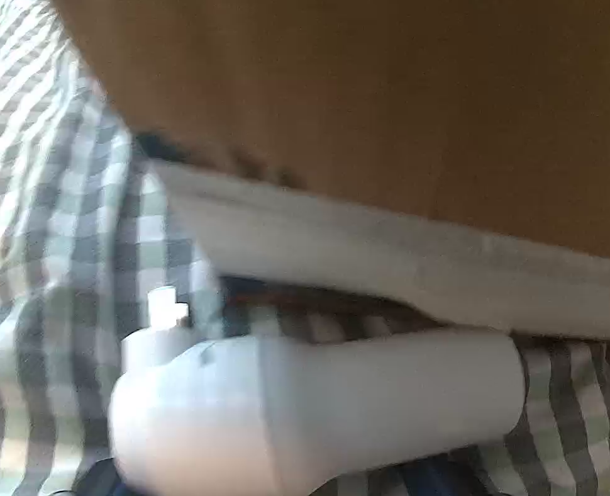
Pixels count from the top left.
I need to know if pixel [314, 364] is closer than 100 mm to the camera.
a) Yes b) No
a
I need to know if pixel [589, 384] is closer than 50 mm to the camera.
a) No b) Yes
a
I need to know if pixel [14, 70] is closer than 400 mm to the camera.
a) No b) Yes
b
